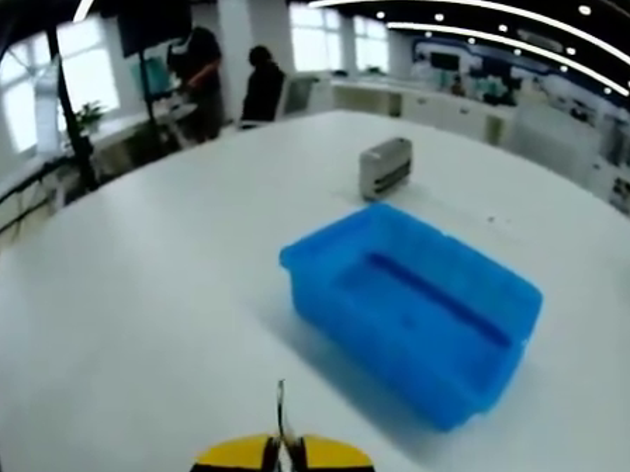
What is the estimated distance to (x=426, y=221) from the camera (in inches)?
14.18

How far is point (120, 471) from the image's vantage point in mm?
112

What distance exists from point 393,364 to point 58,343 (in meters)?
0.295

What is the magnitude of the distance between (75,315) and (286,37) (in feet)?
13.577

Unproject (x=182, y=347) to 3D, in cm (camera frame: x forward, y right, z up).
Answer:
(20.2, -10.2, -8.4)

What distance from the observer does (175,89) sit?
4.677ft

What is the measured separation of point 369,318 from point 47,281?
1.310 feet

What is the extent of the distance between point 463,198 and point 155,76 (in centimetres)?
162.8

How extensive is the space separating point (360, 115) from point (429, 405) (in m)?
0.982

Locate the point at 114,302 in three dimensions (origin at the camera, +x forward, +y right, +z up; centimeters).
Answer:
(24.2, -19.8, -6.0)

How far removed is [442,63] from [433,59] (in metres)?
0.157

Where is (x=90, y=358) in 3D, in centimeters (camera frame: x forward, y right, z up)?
(18.4, -18.9, -9.7)

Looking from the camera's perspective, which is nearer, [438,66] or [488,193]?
[488,193]

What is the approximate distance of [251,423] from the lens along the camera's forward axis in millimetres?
153

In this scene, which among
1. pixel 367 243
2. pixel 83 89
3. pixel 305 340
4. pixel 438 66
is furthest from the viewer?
pixel 438 66

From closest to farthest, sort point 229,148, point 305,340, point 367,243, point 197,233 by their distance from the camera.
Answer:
point 305,340 → point 367,243 → point 197,233 → point 229,148

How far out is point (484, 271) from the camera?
8.27 inches

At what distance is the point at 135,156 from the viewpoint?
228.4 centimetres

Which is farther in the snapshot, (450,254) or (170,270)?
(170,270)

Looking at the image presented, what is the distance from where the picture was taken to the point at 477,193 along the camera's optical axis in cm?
45.0

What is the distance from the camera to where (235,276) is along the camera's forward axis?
0.898ft

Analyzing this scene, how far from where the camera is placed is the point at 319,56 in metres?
4.603

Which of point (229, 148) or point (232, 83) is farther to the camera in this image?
point (232, 83)
